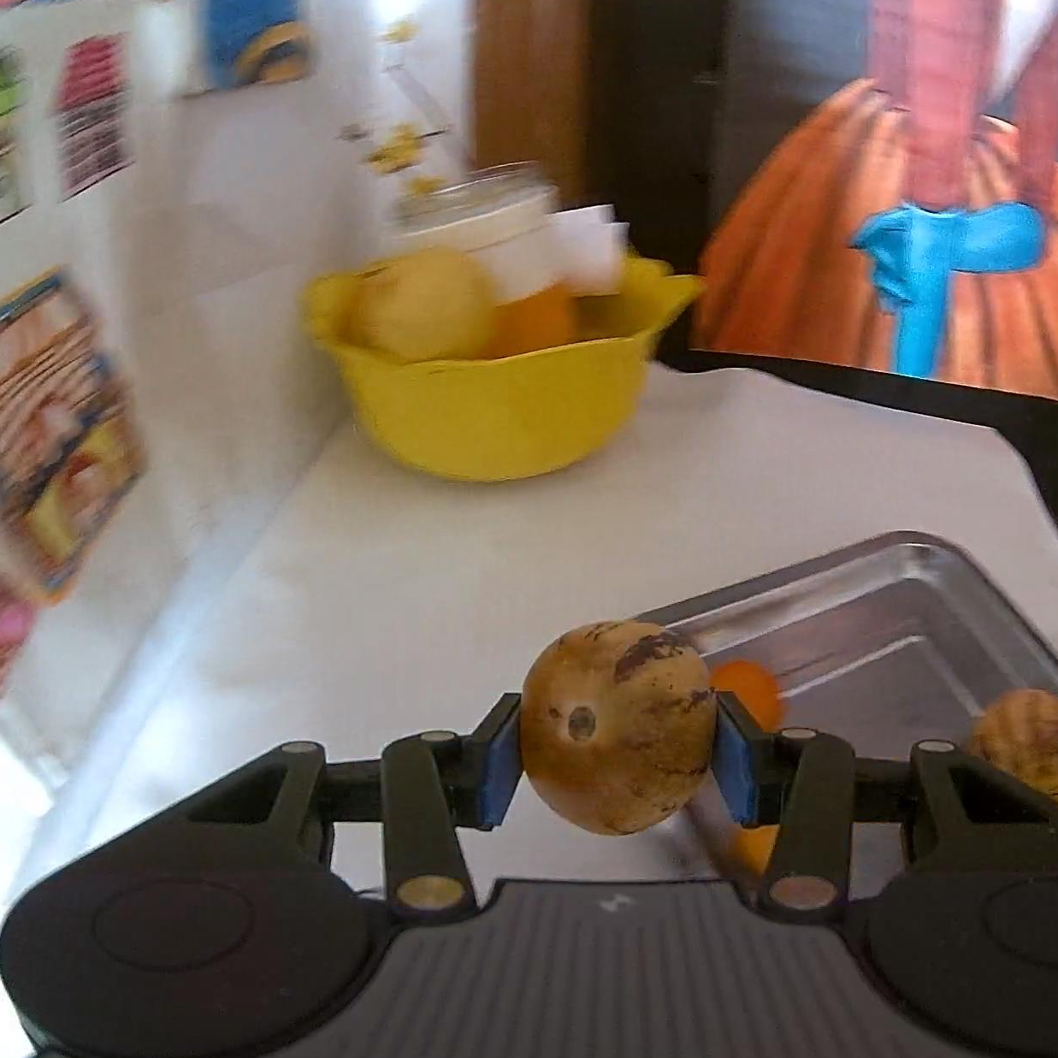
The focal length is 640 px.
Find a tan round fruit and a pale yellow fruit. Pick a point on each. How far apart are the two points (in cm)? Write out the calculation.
Tan round fruit: at (617, 700), depth ≈ 12.8 cm
Pale yellow fruit: at (428, 303), depth ≈ 22.6 cm
Gap in the image plane ≈ 14.8 cm
Depth gap = 22.6 - 12.8 = 9.8 cm
Total distance = √(gap in the image plane² + depth gap²) = √(14.8² + 9.8²) = 17.8 cm
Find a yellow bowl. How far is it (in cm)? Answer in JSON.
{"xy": [517, 415], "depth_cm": 27.7}
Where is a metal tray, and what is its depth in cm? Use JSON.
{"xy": [889, 639], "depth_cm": 26.3}
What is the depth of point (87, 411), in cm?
15.8
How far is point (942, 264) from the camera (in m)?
0.594
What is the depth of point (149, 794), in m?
0.186
